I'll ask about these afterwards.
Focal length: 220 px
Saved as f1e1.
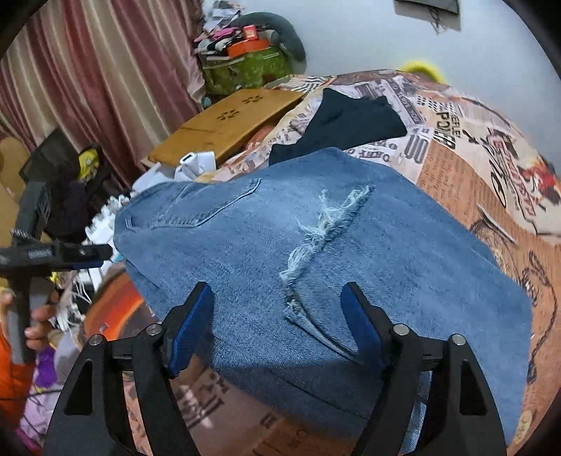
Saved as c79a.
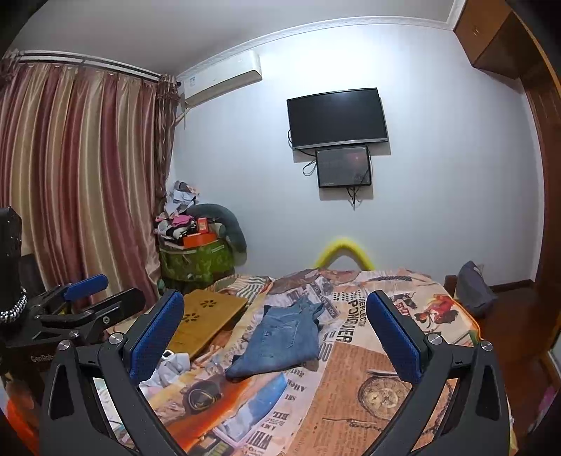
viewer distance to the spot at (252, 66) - 1.474 meters
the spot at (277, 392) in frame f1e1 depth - 0.085 meters
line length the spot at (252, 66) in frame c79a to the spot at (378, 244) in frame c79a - 1.825 meters
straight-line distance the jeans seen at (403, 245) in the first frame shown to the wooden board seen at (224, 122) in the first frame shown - 0.651 meters
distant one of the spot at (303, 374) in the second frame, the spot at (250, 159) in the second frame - The spot at (250, 159) in the second frame
